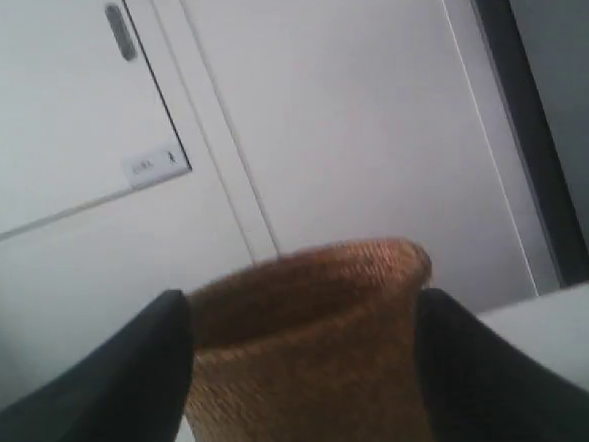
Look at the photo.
The camera sees the small handle at pixel x=120, y=32 at a depth of 1147 mm.
The depth of the label at pixel x=152, y=163 is 1220 mm.
The distance from the camera to the spot at pixel x=435, y=85 is 1106 mm.
